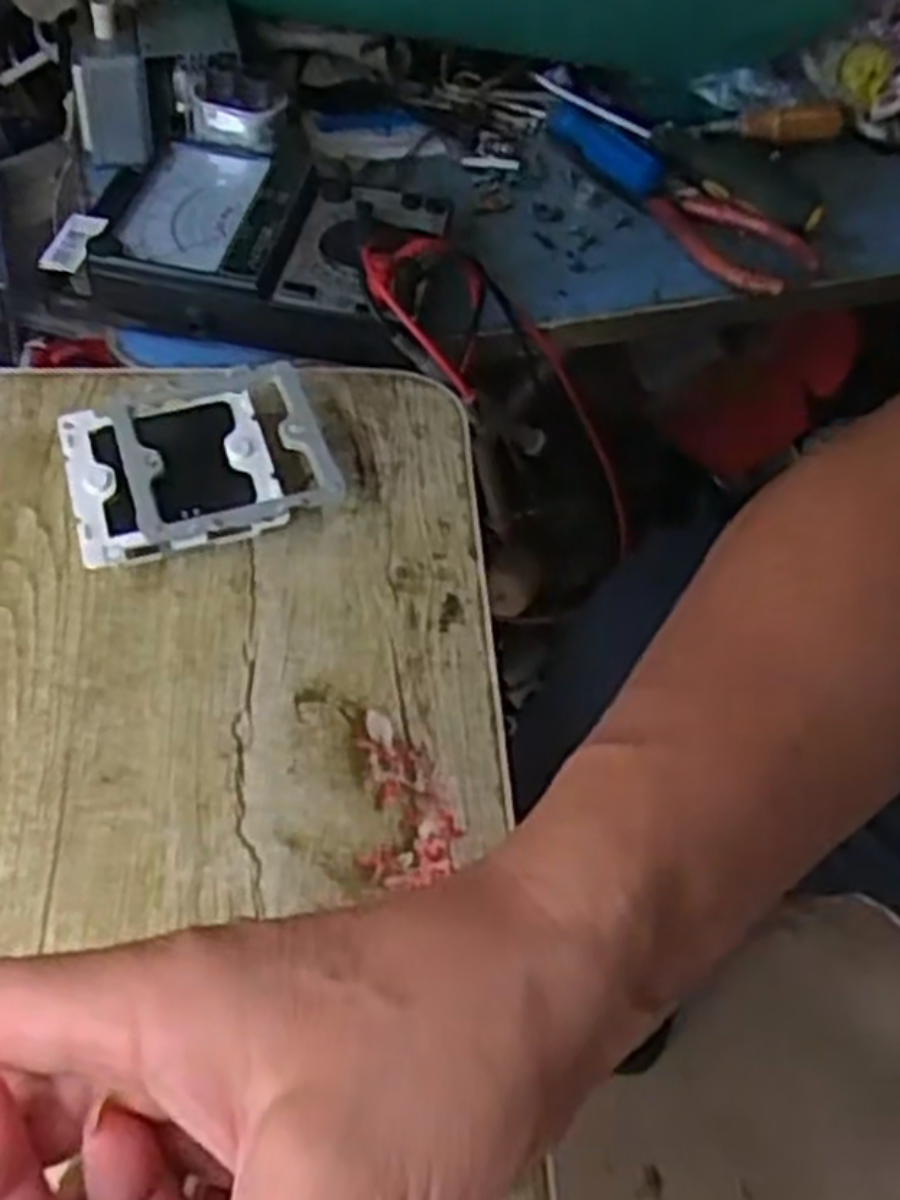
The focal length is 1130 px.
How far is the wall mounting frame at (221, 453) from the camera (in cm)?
47.9
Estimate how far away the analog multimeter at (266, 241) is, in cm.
58.2
